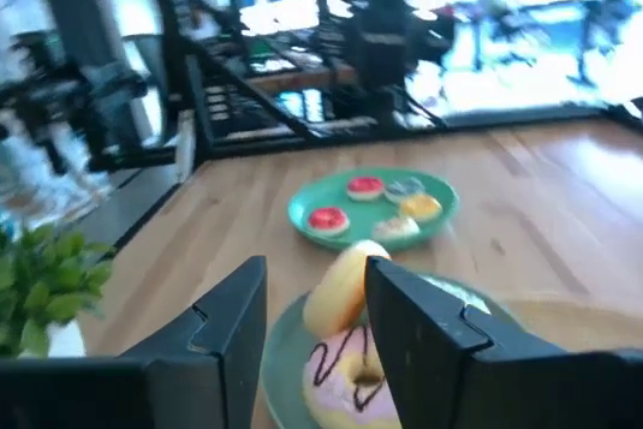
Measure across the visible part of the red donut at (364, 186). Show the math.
Actual size ~ 4.8 cm
Edge pixels: (347, 188), (383, 188)
Apparent size = 383 - 347 = 36 px
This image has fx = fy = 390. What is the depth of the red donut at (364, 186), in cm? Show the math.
Depth = focal length * actual size / apparent size = 390 * 4.8 / 36 = 52.0 cm
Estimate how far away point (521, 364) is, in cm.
4.8
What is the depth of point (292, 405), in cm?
25.7
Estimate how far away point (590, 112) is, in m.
0.672
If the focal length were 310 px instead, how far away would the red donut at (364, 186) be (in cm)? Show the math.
Depth = focal length * actual size / apparent size = 310 * 4.8 / 36 = 41.3 cm
